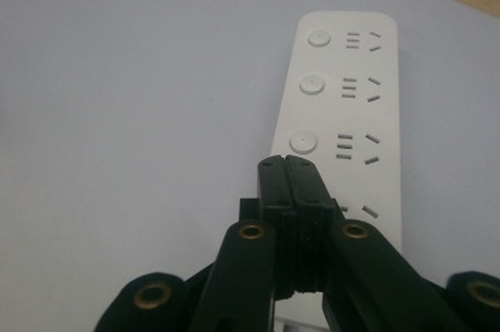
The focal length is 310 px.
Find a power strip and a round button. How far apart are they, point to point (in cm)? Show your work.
Power strip: pixel (337, 129), depth ≈ 17.1 cm
Round button: pixel (303, 141), depth ≈ 16.9 cm
Difference in the image plane ≈ 2.0 cm
Depth difference = 17.1 − 16.9 = 0.2 cm
Total distance = √(difference in the image plane² + depth difference²) = √(2.0² + 0.2²) = 2.0 cm
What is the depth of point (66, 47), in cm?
29.1
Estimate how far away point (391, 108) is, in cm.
17.4
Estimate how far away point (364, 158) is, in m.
0.160
